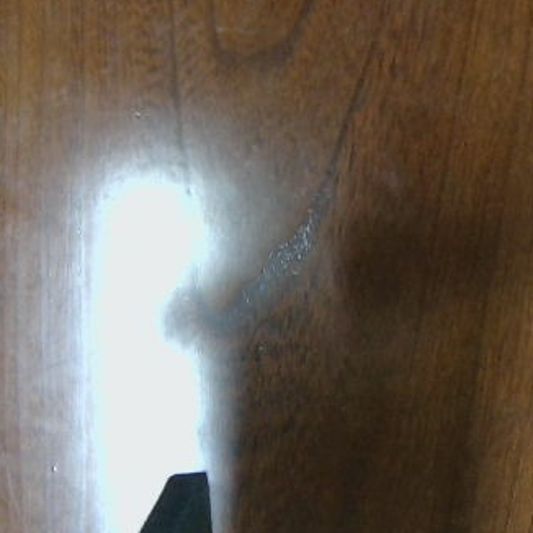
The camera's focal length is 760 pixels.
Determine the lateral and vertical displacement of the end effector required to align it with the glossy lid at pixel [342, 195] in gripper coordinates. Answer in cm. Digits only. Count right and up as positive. -2, 5
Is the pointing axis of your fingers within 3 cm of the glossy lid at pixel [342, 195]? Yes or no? no
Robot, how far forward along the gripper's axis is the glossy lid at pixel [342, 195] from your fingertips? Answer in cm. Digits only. 10
